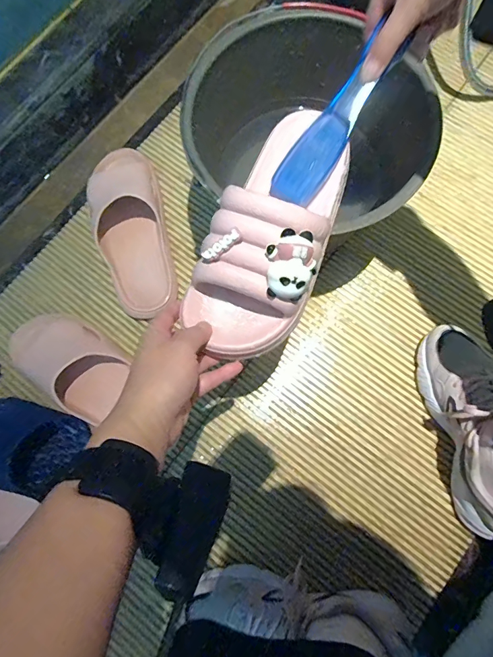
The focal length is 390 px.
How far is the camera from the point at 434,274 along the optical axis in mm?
544

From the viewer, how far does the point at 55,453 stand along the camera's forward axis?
18.63 inches

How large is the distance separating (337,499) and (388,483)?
0.219 feet

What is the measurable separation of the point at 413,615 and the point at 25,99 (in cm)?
80.5

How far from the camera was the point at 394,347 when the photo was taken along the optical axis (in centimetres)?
52.7

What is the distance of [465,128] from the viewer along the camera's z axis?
584 millimetres

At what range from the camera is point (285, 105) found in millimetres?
528

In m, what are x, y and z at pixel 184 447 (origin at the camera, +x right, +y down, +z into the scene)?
(-0.079, 0.154, 0.500)

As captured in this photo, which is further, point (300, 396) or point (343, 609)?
point (300, 396)

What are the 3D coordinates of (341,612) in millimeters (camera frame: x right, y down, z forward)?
(94, 280, 382)

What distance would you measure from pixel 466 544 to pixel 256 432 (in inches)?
11.18

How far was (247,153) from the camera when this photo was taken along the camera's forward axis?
56.0cm

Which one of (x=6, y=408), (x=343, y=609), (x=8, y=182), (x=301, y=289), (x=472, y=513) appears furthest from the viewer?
(x=8, y=182)

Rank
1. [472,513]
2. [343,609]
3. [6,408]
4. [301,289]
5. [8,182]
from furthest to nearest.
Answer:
[8,182] → [6,408] → [472,513] → [343,609] → [301,289]

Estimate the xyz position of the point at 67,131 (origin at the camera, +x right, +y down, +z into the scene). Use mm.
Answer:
(-273, -299, 589)

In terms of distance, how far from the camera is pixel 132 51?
587 millimetres

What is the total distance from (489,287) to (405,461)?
0.868 feet

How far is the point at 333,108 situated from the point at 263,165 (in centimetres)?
7.7

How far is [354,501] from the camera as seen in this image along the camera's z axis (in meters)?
0.480

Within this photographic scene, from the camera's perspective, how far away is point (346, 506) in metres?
0.479

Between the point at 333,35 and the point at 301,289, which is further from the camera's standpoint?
the point at 333,35

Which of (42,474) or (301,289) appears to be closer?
(301,289)

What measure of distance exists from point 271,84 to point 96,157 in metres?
0.286
